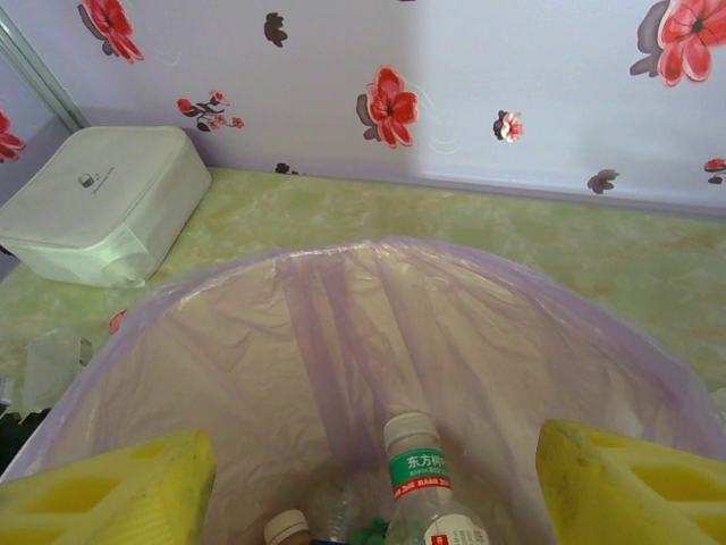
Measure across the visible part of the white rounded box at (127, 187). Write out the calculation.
True size ≈ 29.6 cm
Edges: (42, 275), (182, 132)
Size in pixels = √((182 − 42)² + (275 − 132)²) = 200 px
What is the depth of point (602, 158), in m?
0.55
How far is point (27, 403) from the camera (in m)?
0.52
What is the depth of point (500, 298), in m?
0.20
